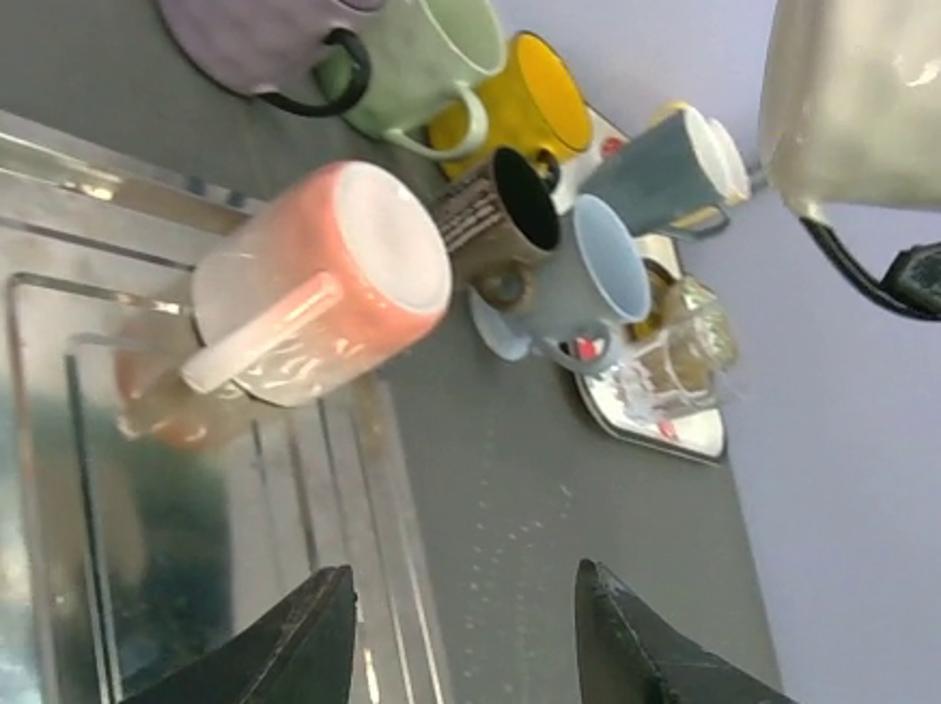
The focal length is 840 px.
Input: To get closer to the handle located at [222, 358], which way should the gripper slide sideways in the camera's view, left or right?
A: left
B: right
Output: A
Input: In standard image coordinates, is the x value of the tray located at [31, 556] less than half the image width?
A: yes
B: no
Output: A
